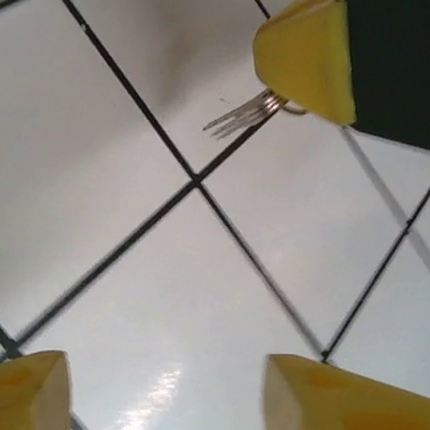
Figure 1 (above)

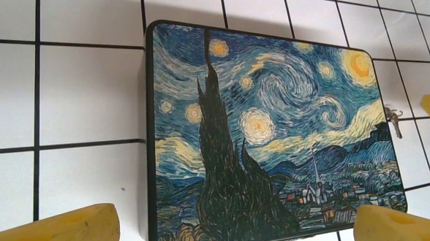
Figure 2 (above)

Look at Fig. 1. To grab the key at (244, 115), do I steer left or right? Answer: right
